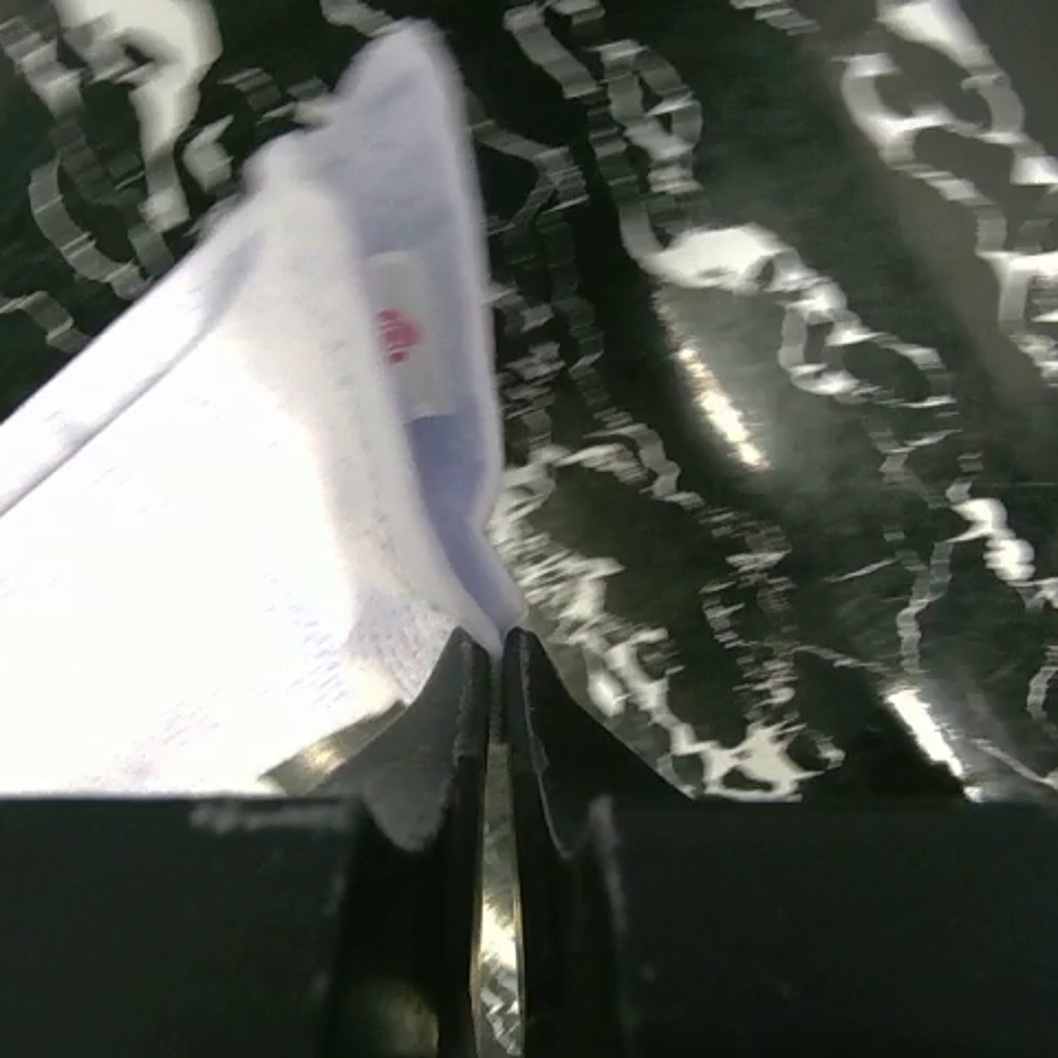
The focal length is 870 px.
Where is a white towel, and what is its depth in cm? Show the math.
Position in the image: (201, 560)
Opposite edges: (28, 401), (340, 725)
Apparent size = √((340 - 28)² + (725 - 401)²) = 450 px
Real size ≈ 12.6 cm
Distance from the camera = focal length × real size / apparent size = 870 × 12.6 / 450 = 24.4 cm
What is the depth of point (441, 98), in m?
0.192
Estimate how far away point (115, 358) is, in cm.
22.5
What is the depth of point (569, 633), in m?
0.251
